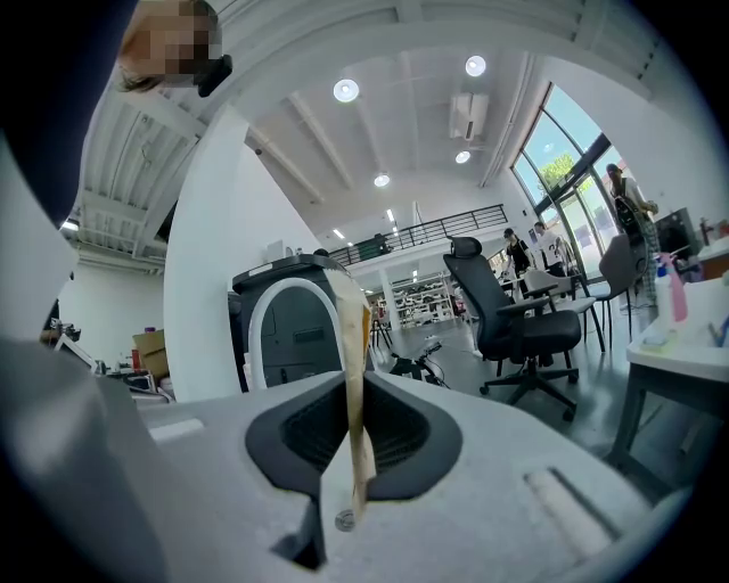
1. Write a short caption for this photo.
Fisheye view of a bright, high-ceilinged workspace
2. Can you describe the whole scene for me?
A fisheye view shows a bright, white-walled indoor space with a high ceiling, round lights and tall windows. A black office chair, tables and a few people are in the background, and there is a railed upper level. In front is a pale surface with a dark opening and a thin tan piece standing upright in the middle.
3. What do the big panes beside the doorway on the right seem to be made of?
Glass
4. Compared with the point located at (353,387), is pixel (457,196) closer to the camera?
no
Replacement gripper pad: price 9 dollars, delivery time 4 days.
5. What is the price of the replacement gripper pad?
9 dollars
